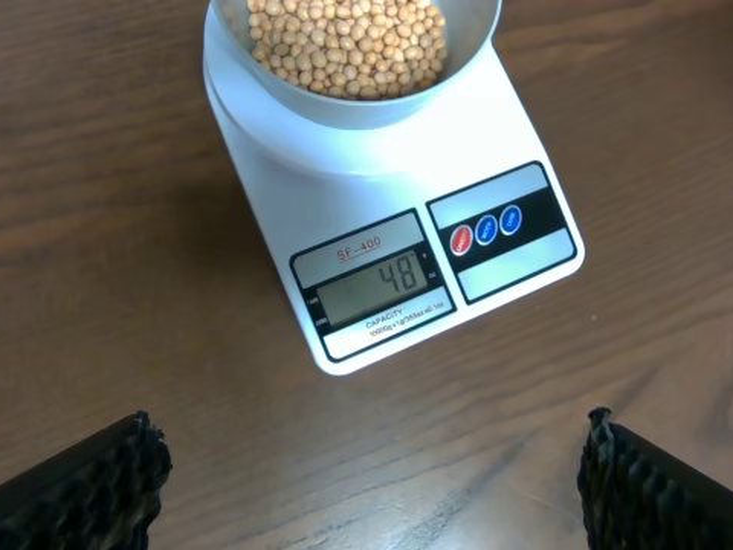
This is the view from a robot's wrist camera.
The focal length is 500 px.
sideways alignment to the white scale at (413,213) ... Right by 0.7 in.
axial distance tip to the white scale at (413,213) ... 6.5 in.
jaw tip to the display at (385,281) distance ... 5.9 in.
